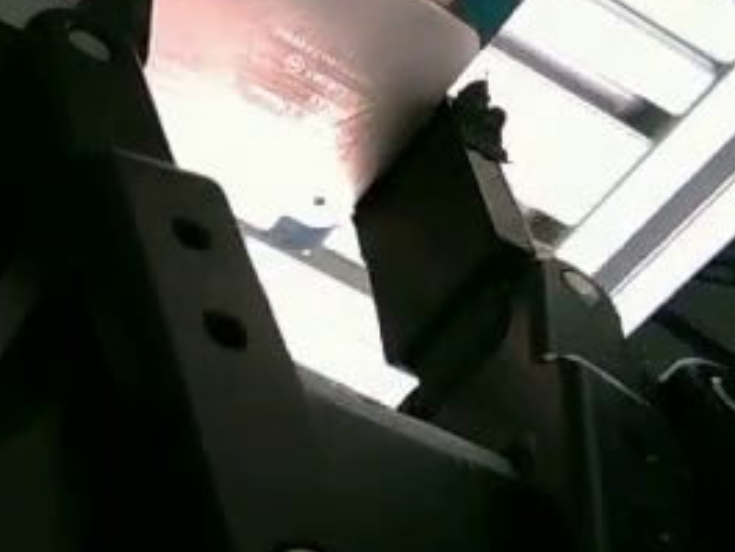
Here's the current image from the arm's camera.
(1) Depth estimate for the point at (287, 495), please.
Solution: 7.0 cm.
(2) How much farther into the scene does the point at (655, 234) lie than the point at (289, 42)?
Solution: 16.5 cm.
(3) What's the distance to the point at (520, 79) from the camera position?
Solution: 27.2 cm.
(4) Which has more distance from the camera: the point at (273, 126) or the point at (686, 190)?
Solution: The point at (686, 190).
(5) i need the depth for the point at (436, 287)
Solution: 13.7 cm.
